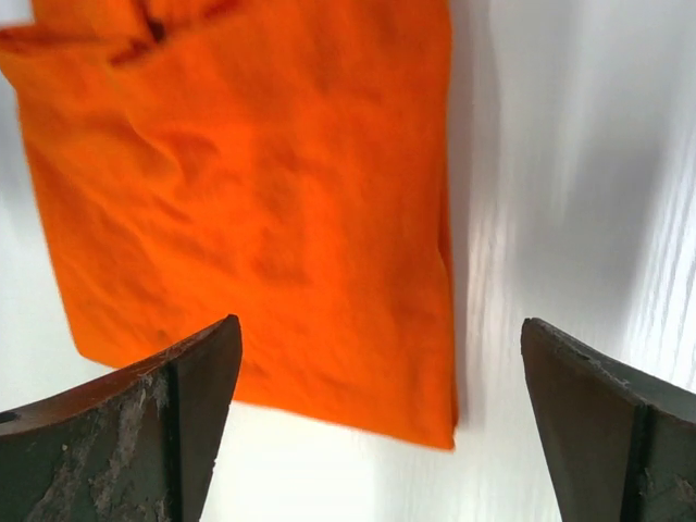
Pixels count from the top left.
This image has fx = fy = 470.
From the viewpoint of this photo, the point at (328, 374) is 0.219 meters away.
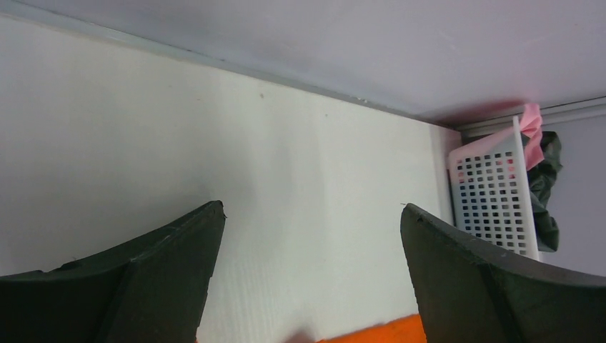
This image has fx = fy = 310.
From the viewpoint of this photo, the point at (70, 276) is 0.062 meters away.
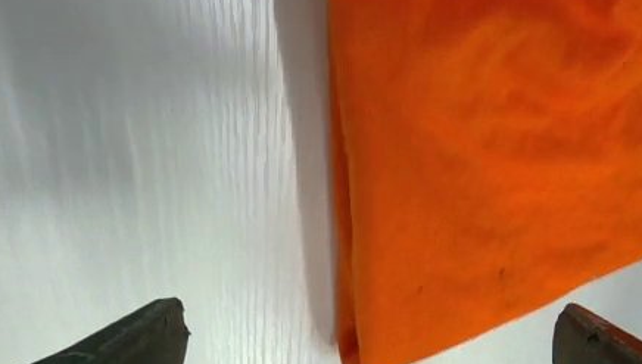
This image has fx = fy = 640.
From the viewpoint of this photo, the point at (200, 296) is 0.204 meters away.
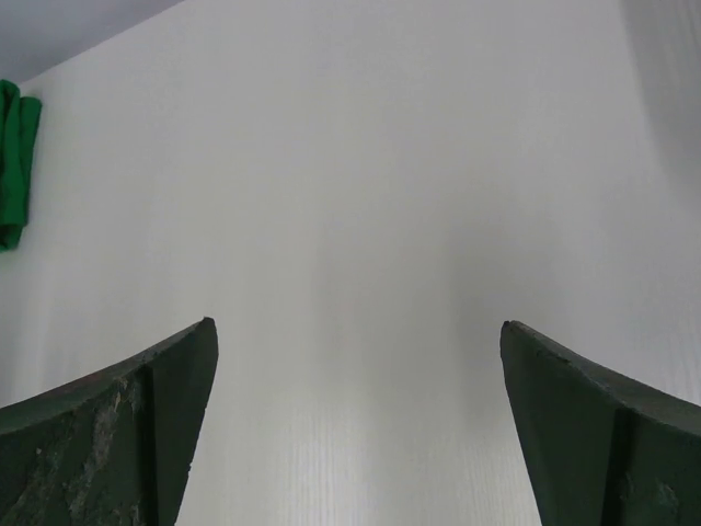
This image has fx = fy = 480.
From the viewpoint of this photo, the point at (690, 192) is 0.253 meters away.
